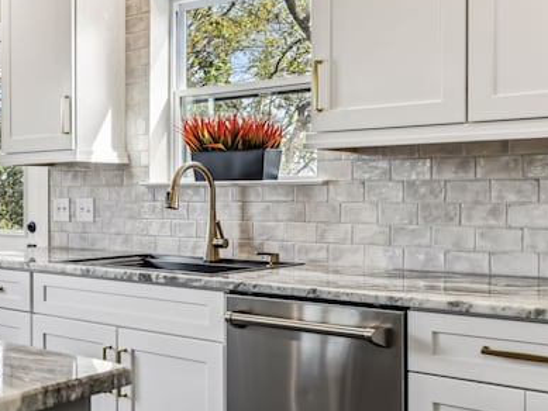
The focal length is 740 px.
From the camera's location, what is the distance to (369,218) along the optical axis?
8.76 ft

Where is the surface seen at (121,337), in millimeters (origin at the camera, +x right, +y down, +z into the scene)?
(-532, 461, 2562)

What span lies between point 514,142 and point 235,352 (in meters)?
1.08

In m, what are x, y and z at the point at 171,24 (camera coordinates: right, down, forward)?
(-0.48, -0.84, 3.40)

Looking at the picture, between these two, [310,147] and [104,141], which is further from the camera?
[104,141]

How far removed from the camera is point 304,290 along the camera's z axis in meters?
2.07

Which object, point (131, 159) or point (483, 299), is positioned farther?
point (131, 159)

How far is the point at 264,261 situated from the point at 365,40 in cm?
101

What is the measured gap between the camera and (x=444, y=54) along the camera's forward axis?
7.14ft

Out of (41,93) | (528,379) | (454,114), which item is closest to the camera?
(528,379)

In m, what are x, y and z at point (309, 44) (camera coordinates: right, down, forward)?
(0.14, -0.65, 3.00)

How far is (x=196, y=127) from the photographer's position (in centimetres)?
303

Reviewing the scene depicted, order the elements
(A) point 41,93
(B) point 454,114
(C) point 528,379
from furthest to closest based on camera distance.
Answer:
(A) point 41,93 > (B) point 454,114 > (C) point 528,379

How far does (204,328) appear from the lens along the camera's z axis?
7.67 ft

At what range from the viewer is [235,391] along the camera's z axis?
2.25m

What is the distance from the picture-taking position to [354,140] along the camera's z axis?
2.35 m

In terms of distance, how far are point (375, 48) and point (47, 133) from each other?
1.65 metres

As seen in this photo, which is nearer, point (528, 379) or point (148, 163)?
point (528, 379)

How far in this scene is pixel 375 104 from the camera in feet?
7.55

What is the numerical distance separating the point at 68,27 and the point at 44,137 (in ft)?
1.64

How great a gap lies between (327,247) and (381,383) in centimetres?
86

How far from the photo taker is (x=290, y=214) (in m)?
2.87

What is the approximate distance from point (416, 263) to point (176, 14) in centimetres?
166
